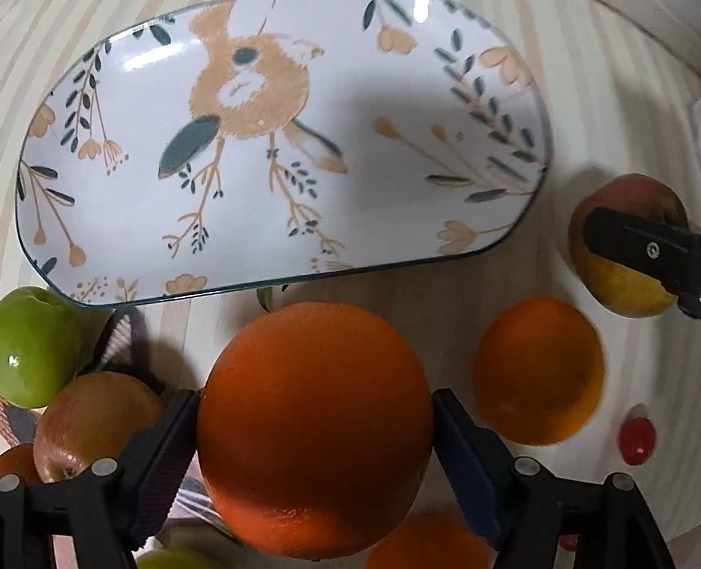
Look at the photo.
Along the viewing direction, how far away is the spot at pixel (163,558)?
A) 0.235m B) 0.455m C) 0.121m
C) 0.121m
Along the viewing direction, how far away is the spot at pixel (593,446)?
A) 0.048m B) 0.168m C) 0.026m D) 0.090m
B) 0.168m
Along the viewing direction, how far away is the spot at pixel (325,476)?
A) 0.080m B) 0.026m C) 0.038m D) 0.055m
A) 0.080m
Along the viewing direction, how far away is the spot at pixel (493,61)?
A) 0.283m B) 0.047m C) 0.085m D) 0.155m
D) 0.155m
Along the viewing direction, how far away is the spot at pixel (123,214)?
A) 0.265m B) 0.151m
B) 0.151m
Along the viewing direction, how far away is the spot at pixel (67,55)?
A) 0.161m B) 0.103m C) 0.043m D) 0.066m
A) 0.161m
